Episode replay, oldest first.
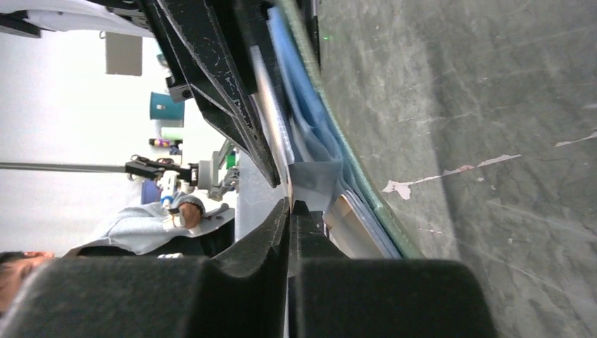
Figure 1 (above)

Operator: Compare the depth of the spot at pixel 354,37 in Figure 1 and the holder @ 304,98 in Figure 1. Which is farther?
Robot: the spot at pixel 354,37 in Figure 1
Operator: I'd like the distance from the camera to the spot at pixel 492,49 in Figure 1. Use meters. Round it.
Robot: ~0.17 m
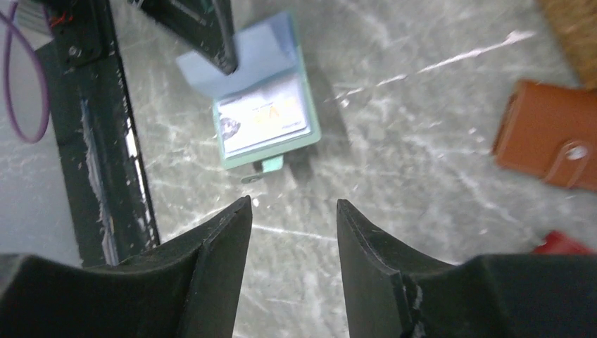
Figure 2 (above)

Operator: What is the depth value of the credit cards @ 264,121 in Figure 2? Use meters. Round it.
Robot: ~0.29 m
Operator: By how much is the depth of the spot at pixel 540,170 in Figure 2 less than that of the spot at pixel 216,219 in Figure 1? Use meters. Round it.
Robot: 0.89 m
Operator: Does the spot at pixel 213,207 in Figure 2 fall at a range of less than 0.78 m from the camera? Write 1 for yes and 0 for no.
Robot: 1
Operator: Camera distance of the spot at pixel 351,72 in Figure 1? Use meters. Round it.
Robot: ~0.32 m
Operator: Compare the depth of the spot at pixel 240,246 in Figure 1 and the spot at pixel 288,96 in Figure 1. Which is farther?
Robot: the spot at pixel 288,96 in Figure 1
